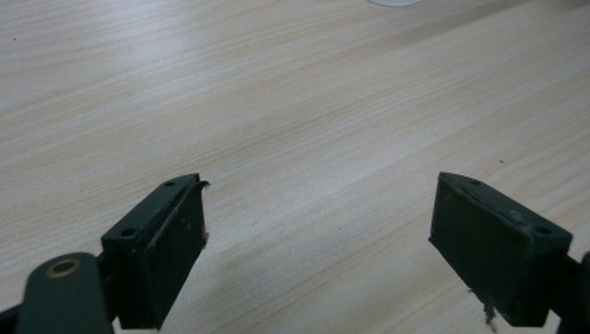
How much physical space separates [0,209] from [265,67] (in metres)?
0.143

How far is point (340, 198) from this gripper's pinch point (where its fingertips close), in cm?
3.1

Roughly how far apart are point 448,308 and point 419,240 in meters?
0.029

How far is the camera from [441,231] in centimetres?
9.2

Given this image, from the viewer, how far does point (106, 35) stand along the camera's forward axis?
0.184 metres

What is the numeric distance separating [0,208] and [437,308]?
0.620 ft

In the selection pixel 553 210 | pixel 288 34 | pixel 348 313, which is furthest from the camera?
pixel 288 34

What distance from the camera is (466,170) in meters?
0.153

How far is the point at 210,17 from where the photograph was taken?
19.8 cm

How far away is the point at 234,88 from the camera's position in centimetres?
17.0

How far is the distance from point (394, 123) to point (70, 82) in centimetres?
17.9

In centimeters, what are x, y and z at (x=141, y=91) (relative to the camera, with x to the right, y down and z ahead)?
(-8.4, -4.2, 16.5)

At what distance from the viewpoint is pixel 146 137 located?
151 millimetres

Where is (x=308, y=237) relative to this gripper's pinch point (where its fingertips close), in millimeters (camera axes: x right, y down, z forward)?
(-4, 23, 18)

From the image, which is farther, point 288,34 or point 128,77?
point 288,34

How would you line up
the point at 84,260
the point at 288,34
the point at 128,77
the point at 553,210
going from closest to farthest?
the point at 84,260 → the point at 553,210 → the point at 128,77 → the point at 288,34

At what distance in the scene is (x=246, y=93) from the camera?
0.553 ft

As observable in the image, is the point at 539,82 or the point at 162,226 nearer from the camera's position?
the point at 162,226

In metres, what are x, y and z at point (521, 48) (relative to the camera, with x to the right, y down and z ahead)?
(0.152, -0.080, 0.202)

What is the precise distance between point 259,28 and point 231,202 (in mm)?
121

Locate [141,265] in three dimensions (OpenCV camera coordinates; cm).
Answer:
(-3.2, 2.0, 6.3)

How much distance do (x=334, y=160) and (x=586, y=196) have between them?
0.127 metres

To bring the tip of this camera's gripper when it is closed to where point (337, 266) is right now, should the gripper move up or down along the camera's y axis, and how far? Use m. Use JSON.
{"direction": "down", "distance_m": 0.034}

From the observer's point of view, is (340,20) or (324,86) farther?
(340,20)

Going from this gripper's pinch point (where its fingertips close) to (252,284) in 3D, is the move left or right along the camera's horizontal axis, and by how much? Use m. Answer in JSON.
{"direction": "left", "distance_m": 0.027}

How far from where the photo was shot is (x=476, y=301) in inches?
4.84

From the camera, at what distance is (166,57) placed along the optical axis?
0.178 meters
